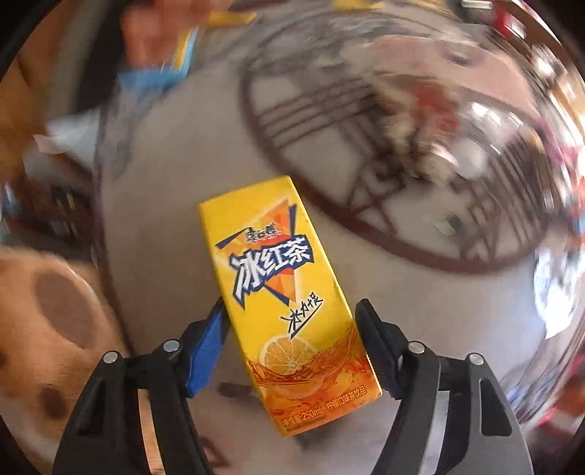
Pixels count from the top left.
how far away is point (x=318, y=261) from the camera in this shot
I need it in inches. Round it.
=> 4 in
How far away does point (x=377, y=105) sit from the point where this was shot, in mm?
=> 164 mm
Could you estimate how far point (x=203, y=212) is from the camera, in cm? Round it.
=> 11 cm
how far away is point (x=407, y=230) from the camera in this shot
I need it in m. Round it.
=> 0.14 m
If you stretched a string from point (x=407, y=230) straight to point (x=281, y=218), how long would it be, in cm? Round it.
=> 9 cm
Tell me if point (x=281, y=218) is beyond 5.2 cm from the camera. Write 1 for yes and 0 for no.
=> 1
